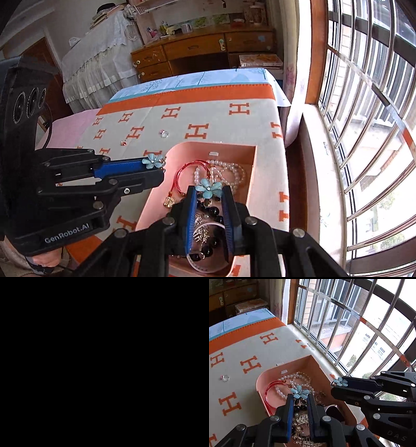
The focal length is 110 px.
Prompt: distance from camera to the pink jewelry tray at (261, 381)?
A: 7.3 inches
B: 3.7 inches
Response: A

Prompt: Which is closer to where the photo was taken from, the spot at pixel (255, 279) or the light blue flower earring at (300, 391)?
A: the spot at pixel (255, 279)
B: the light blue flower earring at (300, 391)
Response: B

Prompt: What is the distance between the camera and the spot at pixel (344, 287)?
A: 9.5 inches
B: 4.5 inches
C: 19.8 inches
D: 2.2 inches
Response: C

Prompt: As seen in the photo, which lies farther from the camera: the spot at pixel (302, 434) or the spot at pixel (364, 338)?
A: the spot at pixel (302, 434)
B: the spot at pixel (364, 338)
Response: B

